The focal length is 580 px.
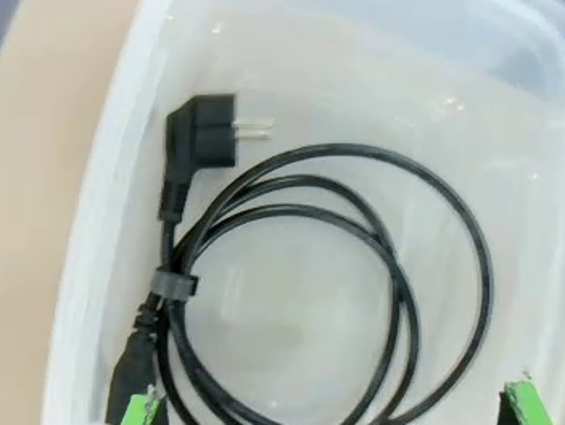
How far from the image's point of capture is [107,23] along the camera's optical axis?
31.3 cm

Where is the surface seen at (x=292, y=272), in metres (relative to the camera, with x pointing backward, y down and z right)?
(-0.318, 0.033, 0.005)

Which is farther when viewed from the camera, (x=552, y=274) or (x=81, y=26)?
(x=81, y=26)

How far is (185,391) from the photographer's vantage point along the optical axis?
0.977 ft

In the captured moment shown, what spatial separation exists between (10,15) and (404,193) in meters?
1.121

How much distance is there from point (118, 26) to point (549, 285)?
26.7 cm

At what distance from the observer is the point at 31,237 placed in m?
0.297

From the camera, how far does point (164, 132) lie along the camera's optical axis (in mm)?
287

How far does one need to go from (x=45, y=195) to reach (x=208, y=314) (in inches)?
4.33

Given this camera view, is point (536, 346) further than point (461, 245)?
No

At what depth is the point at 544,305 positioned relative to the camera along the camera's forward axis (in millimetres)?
252

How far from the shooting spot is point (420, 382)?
0.323 meters

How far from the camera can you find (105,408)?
27.2 centimetres

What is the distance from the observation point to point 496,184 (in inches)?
11.99

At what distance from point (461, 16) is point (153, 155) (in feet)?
0.548

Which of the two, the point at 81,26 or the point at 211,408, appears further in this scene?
the point at 81,26

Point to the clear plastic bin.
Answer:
[111,182]

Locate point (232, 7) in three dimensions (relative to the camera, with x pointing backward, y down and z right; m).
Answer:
(-0.297, -0.109, -0.028)
